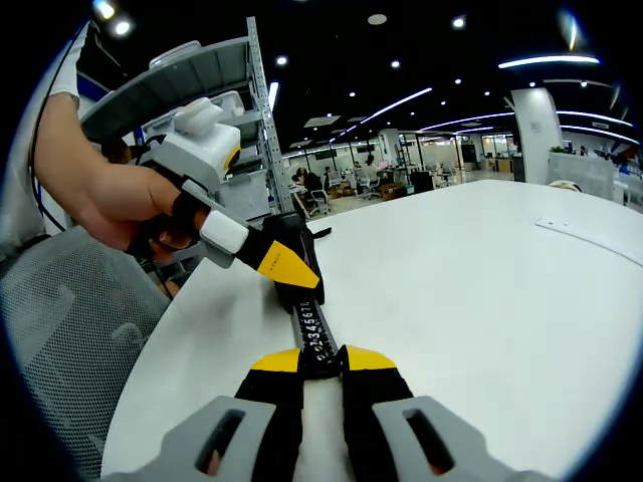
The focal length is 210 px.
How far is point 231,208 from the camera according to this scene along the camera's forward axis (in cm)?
109.0

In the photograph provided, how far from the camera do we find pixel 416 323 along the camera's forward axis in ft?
0.46

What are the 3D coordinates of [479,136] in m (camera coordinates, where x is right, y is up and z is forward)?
(4.797, 3.494, 4.584)

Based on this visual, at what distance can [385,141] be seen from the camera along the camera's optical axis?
17.488 ft

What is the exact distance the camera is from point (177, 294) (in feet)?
0.95

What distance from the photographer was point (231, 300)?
0.779 feet

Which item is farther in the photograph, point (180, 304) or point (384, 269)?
point (180, 304)

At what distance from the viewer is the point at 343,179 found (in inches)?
223.31

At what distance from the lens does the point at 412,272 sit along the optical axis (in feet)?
0.68

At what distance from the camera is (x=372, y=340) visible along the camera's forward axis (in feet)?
0.45

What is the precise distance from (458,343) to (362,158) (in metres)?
6.17

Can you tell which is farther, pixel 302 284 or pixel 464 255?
pixel 464 255

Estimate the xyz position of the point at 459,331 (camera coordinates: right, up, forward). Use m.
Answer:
(0.092, -0.057, 0.117)

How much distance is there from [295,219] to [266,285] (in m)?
0.11

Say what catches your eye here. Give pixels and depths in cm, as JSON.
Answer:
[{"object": "short exposed blade", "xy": [309, 329], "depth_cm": 13.9}]

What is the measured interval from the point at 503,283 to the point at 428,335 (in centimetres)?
9.8

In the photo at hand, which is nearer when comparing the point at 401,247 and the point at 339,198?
the point at 401,247

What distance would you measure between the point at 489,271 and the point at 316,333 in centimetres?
17.7
